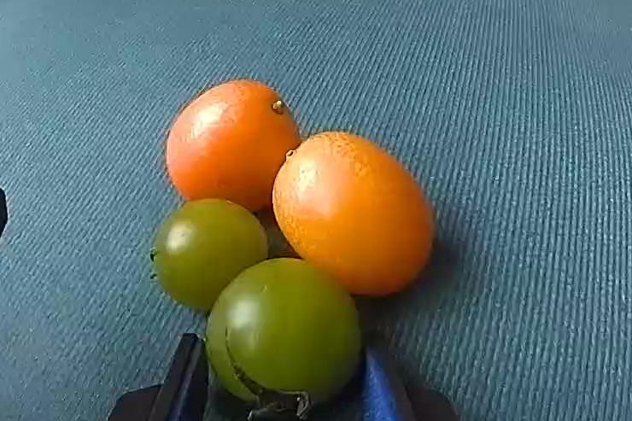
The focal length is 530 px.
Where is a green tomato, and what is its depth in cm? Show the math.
Pixel: (208, 241)
Edges: (162, 287), (246, 209)
Span in the image = sqrt((246 - 162)**2 + (287 - 209)**2) = 115 px
Physical span ~ 2.9 cm
Depth = focal length * physical span / span in the image = 530 * 2.9 / 115 = 13.4 cm
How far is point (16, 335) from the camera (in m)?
0.14
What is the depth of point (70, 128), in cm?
19.9
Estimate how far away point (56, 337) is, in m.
0.14
